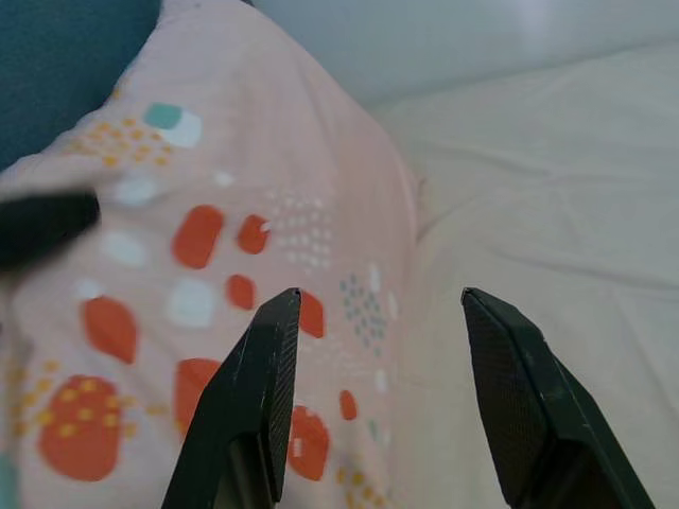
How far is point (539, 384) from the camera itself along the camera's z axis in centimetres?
7.4

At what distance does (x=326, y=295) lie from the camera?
284 mm

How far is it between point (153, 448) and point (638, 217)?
0.476 meters

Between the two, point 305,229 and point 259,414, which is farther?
point 305,229

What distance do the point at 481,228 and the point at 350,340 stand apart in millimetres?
275

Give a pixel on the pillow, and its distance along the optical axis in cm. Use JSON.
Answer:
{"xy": [190, 276], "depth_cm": 22.7}

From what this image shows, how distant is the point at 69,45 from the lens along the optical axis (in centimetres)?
33.5

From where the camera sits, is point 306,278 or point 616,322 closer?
point 306,278

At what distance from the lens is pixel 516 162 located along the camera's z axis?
21.98 inches

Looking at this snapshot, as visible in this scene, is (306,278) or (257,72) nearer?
(306,278)

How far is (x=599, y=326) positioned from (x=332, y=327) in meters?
0.249

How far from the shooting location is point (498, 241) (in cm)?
47.1

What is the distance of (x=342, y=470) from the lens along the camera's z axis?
0.235 m

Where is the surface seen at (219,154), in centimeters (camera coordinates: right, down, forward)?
(-7.6, -5.9, 26.4)

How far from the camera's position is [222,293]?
0.238 meters

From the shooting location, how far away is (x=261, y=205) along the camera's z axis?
27.5 cm

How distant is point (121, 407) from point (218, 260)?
91 mm

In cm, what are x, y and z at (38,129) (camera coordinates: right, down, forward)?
(-21.8, -8.5, 30.2)
